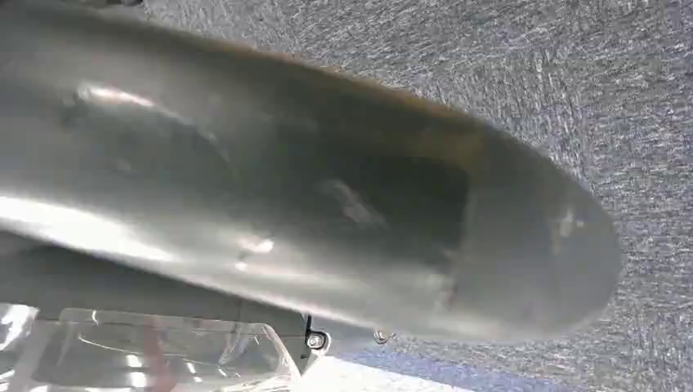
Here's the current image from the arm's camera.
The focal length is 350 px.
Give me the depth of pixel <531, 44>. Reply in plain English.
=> Its depth is about 52.4 centimetres.
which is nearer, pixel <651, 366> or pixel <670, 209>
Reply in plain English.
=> Pixel <670, 209>.
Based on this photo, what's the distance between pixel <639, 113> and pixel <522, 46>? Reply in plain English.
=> My estimate is 18.5 centimetres.
